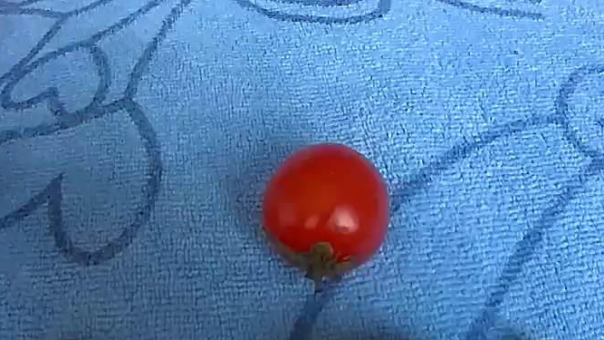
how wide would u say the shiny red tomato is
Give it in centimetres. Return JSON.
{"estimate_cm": 2.6}
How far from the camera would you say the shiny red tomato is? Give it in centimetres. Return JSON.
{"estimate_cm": 10.8}
